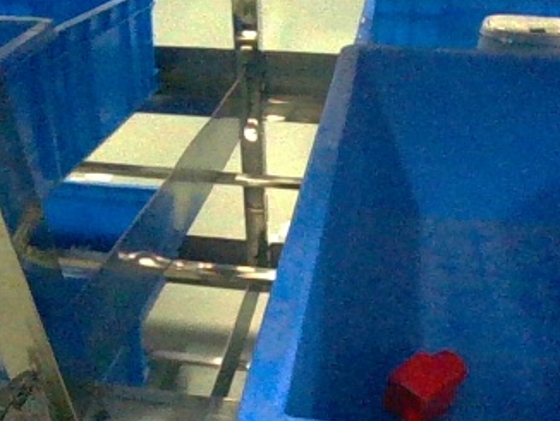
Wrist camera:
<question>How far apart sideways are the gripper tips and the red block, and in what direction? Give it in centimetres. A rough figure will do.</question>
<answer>Right by 9 cm.</answer>
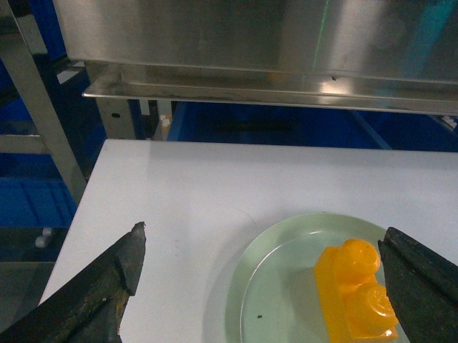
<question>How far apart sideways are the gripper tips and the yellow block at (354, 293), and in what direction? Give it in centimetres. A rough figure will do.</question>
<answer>Right by 7 cm.</answer>
